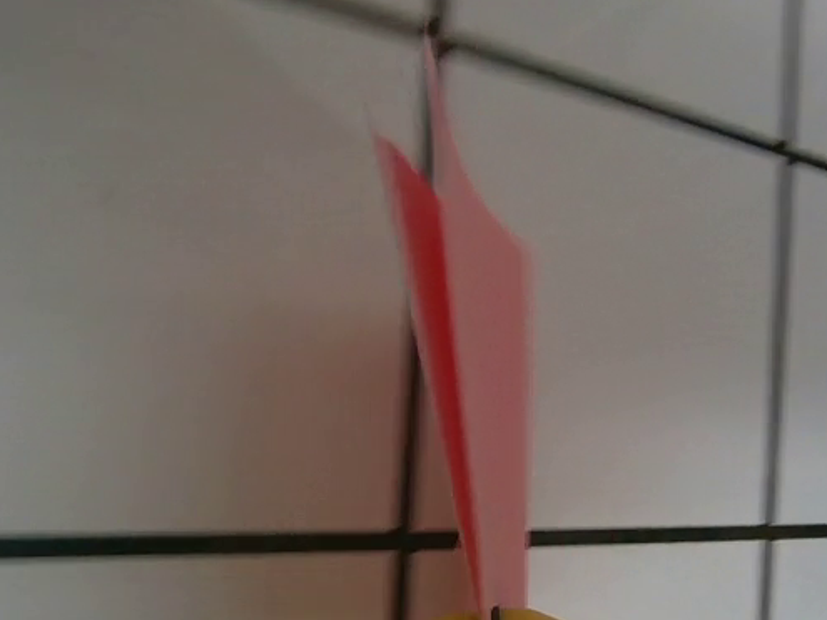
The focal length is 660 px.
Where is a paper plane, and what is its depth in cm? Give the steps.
Pixel: (478, 365)
Edges: (426, 78), (526, 559)
Span in the image = √((526 - 426)² + (559 - 78)²) = 491 px
Actual span ≈ 10.0 cm
Distance = focal length × actual span / span in the image = 660 × 10.0 / 491 = 13.4 cm
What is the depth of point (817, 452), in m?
0.179
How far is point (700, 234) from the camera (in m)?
0.161
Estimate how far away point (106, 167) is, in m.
0.107
